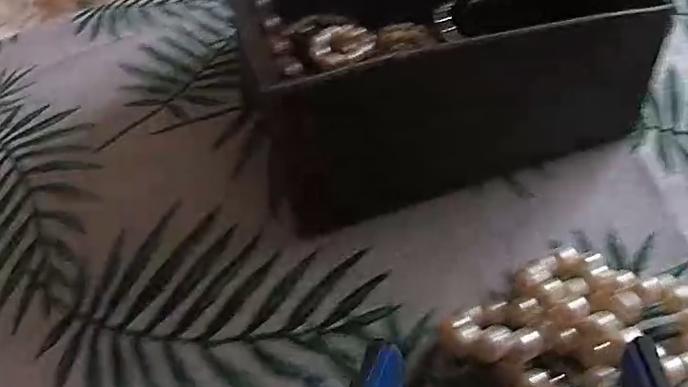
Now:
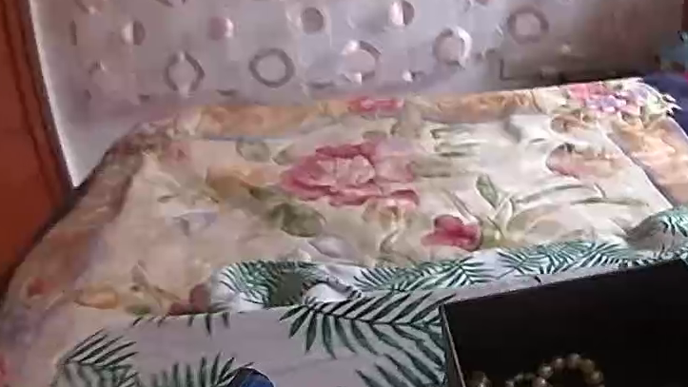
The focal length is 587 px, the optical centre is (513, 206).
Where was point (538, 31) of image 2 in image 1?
out of view
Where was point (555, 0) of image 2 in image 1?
out of view
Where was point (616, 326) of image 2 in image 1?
out of view
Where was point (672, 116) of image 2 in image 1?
out of view
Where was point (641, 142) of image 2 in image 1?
out of view
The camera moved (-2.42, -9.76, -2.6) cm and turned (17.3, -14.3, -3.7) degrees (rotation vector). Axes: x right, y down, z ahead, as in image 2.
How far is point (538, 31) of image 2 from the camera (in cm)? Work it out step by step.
In image 1: out of view, so can't triangulate
Estimated depth ≈ 210.8 cm
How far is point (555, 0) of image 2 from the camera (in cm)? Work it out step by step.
In image 1: out of view, so can't triangulate
Estimated depth ≈ 205.8 cm
